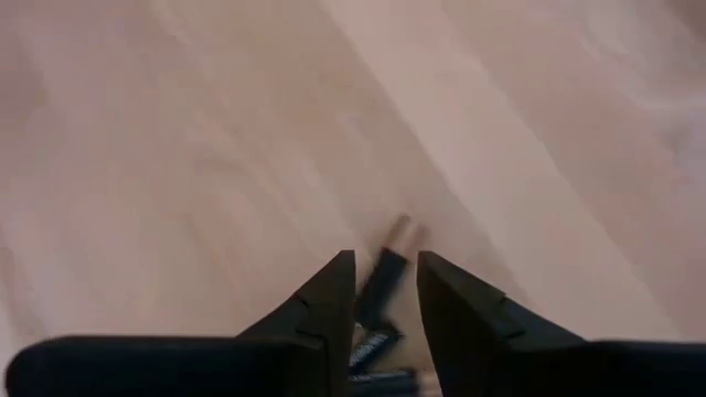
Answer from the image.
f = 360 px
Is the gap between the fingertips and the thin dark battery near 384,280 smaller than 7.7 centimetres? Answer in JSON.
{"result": true}

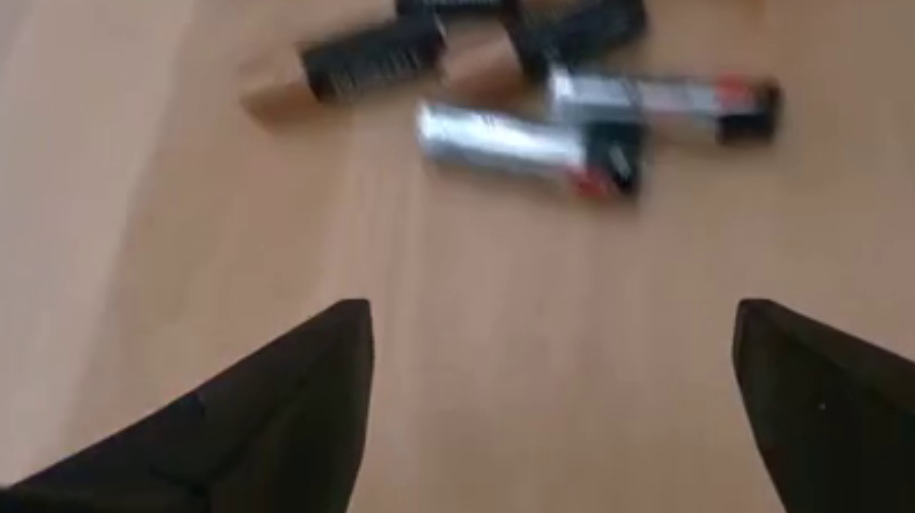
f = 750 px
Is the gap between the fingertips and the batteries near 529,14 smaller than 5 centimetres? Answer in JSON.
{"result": false}

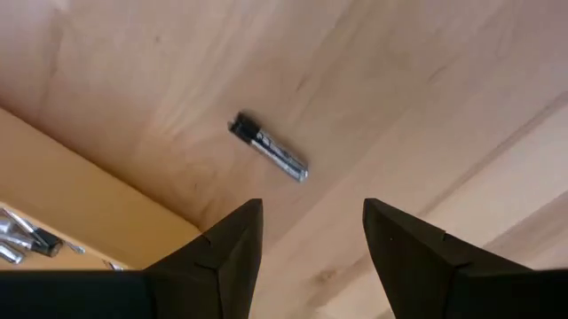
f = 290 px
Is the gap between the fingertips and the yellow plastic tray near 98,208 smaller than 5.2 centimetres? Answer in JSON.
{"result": false}

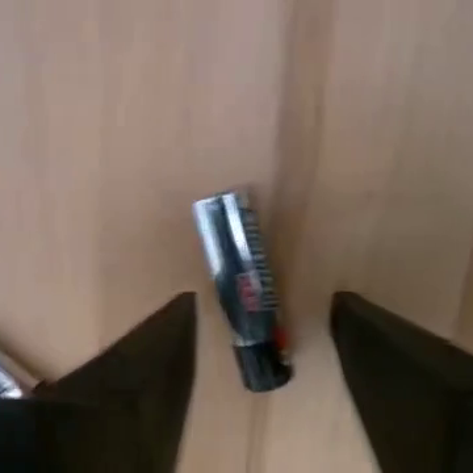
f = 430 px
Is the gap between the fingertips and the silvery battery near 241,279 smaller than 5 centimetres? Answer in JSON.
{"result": true}

